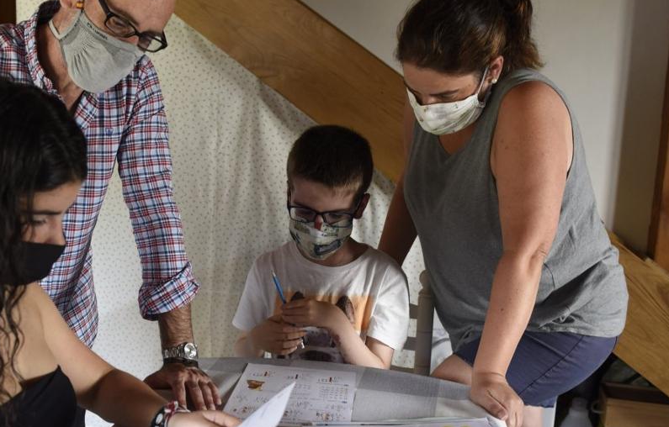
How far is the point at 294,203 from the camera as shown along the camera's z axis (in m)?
1.69

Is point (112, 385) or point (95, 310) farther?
point (95, 310)

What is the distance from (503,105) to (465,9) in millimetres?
178

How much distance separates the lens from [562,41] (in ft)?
8.01

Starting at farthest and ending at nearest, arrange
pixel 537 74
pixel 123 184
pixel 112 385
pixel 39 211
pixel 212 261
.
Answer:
1. pixel 212 261
2. pixel 123 184
3. pixel 537 74
4. pixel 112 385
5. pixel 39 211

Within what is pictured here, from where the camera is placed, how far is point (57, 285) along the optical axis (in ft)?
4.95

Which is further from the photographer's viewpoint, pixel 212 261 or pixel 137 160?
pixel 212 261

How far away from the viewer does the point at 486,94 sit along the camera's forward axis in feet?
4.59

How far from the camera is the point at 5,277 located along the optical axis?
0.78 metres

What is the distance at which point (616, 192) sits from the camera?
2.52m

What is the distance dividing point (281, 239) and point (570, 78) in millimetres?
1063

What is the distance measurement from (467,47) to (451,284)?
509mm

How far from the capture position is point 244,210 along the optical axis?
2.30 m

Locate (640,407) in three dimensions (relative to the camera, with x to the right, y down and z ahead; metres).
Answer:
(0.95, 0.60, 2.33)

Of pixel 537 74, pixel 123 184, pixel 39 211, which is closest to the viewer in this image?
pixel 39 211

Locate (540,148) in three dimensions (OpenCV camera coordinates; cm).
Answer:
(34, -11, 126)

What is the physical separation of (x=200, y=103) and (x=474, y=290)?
1.12m

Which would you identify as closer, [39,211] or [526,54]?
[39,211]

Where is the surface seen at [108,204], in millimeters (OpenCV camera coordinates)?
(-753, -30, 2389)

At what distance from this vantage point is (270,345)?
1620mm

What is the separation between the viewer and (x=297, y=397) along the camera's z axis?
1232 millimetres

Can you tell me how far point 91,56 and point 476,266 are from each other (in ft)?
2.81

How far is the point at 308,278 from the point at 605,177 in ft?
4.07
